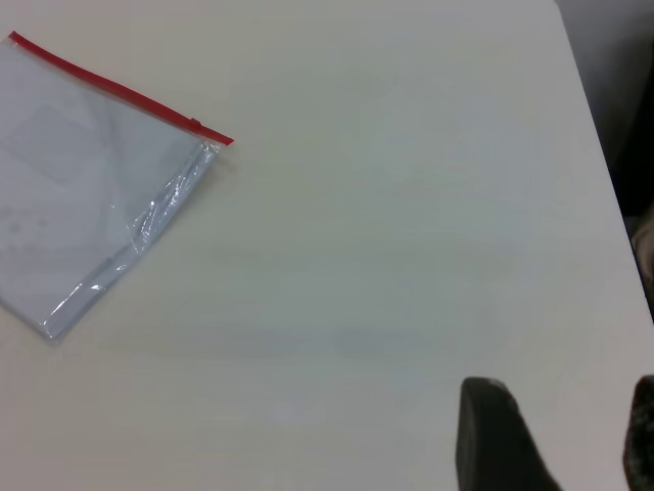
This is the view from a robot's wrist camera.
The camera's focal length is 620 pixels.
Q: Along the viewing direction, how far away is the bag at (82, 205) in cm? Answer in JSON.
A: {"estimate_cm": 57.2}
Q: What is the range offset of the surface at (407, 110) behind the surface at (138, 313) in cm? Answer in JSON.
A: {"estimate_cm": 11.6}
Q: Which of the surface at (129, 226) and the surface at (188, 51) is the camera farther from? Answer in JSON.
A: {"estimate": "surface at (188, 51)"}
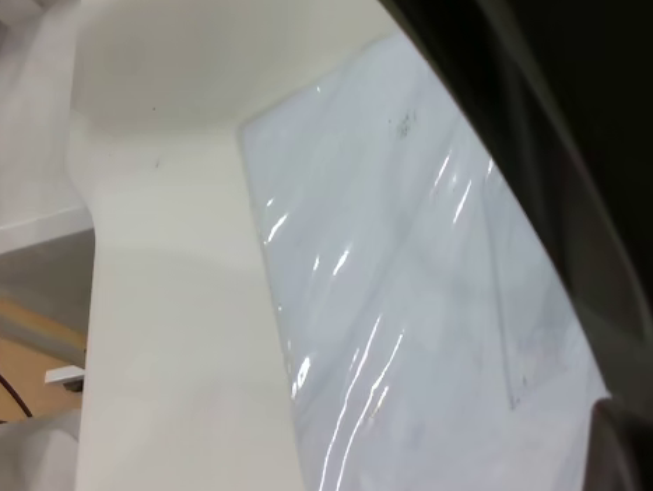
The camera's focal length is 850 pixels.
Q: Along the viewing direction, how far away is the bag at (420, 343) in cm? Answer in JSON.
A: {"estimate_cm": 32.8}
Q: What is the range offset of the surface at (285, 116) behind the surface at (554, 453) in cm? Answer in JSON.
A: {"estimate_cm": 12.0}
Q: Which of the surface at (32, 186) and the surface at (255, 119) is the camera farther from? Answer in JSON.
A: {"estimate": "surface at (32, 186)"}
